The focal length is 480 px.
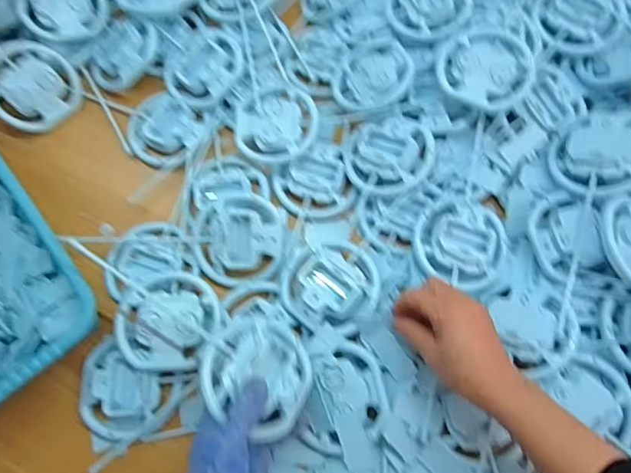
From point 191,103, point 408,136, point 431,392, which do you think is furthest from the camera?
point 191,103

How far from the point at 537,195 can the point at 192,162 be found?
407mm

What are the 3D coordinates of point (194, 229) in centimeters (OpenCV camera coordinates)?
(-13.8, -0.9, 55.6)

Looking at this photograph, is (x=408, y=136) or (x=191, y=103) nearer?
(x=408, y=136)

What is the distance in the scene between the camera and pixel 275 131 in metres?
0.575

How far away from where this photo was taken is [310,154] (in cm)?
57.1

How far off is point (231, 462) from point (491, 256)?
0.328m

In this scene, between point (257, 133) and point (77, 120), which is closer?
point (257, 133)

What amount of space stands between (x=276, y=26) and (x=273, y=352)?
0.445 m

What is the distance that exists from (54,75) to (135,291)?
0.325 meters

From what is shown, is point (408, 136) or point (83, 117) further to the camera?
point (83, 117)

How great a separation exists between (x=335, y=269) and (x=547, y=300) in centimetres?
22.3

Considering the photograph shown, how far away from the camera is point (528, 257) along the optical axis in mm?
531

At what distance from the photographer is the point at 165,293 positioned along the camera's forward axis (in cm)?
52.5

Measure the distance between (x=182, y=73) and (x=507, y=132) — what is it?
1.344ft

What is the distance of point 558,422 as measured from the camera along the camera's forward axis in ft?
1.203

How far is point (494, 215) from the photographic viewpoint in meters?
0.546

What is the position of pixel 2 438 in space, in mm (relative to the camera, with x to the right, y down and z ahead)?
(-324, 209, 520)

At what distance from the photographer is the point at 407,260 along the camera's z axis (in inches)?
21.18

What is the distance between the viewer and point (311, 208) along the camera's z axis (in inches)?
22.69

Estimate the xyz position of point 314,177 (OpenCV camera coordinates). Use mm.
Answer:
(-1, -70, 566)

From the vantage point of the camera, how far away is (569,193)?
1.752 ft

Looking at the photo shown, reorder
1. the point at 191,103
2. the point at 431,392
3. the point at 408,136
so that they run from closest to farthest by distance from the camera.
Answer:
the point at 431,392, the point at 408,136, the point at 191,103
